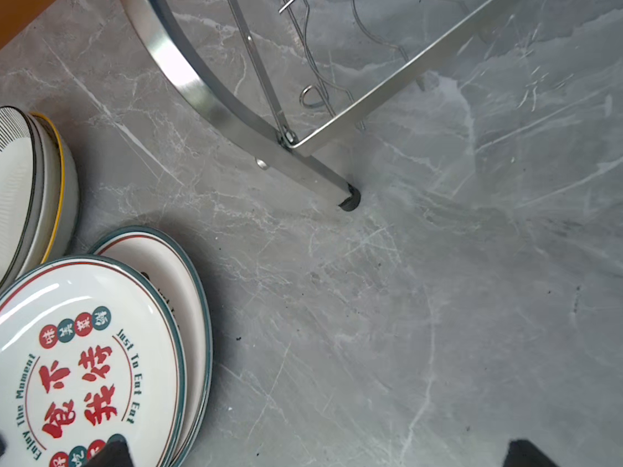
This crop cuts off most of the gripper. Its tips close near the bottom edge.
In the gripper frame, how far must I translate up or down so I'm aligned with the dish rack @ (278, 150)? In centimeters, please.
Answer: Up 4.8 cm.
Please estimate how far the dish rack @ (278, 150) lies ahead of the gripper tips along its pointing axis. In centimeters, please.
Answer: 11.8 cm.
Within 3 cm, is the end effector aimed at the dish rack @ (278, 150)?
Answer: No.
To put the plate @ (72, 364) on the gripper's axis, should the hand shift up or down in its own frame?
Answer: Down.
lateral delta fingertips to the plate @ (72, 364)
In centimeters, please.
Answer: Left 21.2 cm.
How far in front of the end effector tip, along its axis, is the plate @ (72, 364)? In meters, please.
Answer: 0.174 m.
